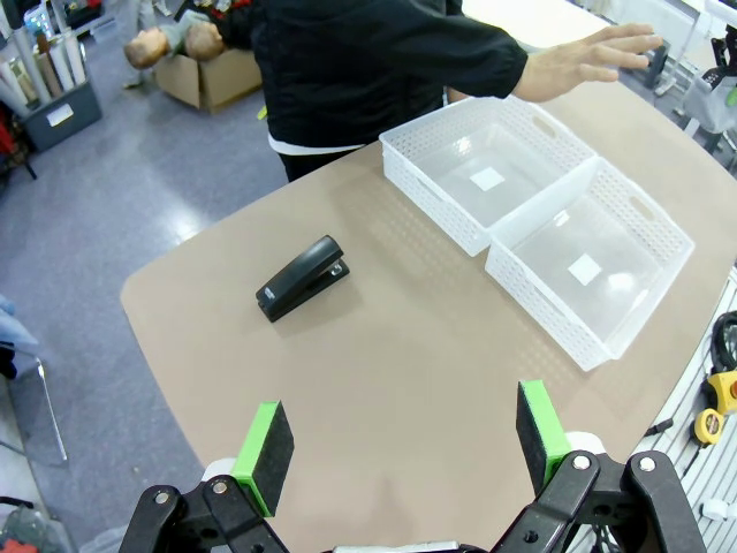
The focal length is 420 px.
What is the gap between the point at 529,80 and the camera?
42.5cm

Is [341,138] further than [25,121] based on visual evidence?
No

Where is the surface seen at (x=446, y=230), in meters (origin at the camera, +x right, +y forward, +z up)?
(0.105, 0.571, 0.072)

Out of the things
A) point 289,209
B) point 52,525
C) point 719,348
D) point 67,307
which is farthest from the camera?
point 67,307

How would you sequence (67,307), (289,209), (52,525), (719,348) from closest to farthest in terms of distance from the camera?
(289,209) < (719,348) < (52,525) < (67,307)

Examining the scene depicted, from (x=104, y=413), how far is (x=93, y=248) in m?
0.80

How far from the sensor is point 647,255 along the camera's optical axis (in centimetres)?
57.7

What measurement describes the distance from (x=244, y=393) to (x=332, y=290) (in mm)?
166

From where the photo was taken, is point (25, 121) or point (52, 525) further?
point (25, 121)

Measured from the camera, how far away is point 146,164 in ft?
6.27

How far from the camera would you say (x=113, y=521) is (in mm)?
1047

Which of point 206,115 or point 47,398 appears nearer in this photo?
point 47,398

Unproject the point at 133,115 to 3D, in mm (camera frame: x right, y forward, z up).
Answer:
(-1462, 2141, 1029)

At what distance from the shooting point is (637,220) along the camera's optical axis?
572 millimetres

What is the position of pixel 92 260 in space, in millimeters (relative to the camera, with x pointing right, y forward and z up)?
(-1246, 1587, 99)

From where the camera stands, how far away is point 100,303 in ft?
4.86

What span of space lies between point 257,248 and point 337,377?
0.691ft

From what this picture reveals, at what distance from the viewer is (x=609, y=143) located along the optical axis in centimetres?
72.5

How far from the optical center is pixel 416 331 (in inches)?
19.57

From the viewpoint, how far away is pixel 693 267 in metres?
0.57

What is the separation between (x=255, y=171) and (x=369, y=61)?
55.22 inches

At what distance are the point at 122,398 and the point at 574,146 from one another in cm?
154.3

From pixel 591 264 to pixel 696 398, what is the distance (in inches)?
14.60
